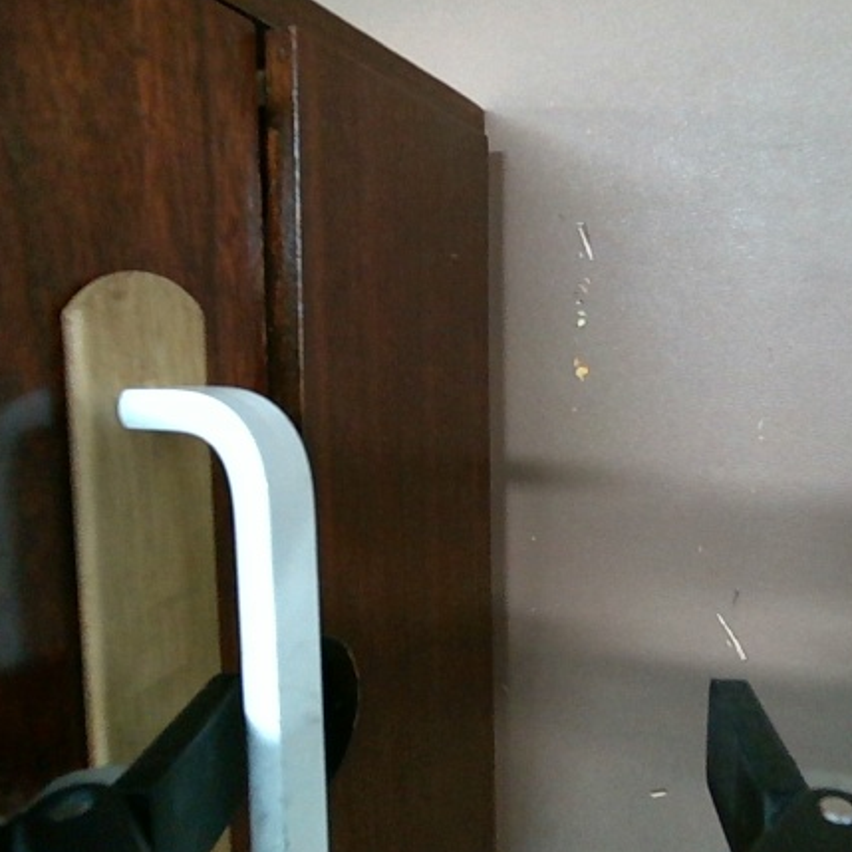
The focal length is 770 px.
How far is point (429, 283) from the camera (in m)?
0.23
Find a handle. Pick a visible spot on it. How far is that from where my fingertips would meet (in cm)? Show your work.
Where the fingertips would meet: at (484, 696), depth ≈ 16.4 cm
Handle: at (251, 435), depth ≈ 12.9 cm
Forward = object depth - fingertip depth = 12.9 - 16.4 = -3.5 cm
Right of the fingertips ≈ -3.7 cm
Down from the fingertips ≈ -5.7 cm
Total distance = √(forward² + right² + down²) = √((-3.5)² + (-3.7)² + (-5.7)²) = 7.6 cm
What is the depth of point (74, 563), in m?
0.13
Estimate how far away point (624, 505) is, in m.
0.27
